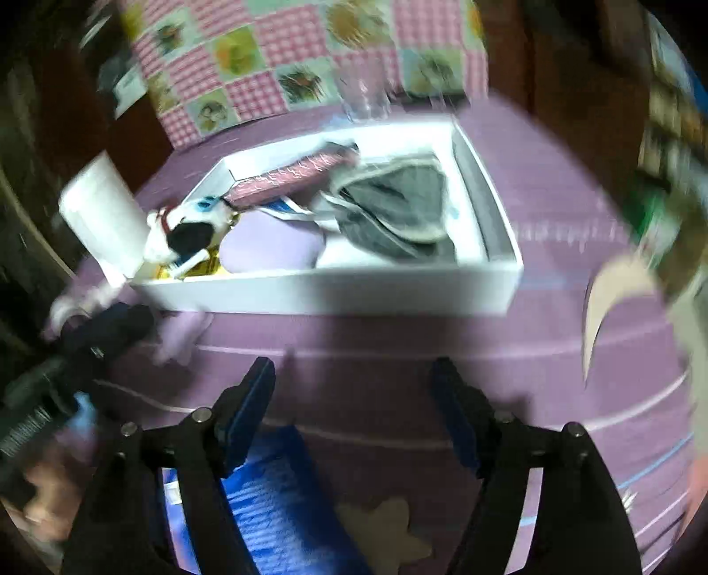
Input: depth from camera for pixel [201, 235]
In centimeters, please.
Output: 15.3 cm
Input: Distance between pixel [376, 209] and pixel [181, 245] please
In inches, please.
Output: 5.0 in
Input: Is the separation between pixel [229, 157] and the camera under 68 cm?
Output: yes
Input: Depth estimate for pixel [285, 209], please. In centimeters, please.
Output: 16.9 cm
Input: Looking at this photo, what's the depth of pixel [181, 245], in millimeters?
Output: 154 mm
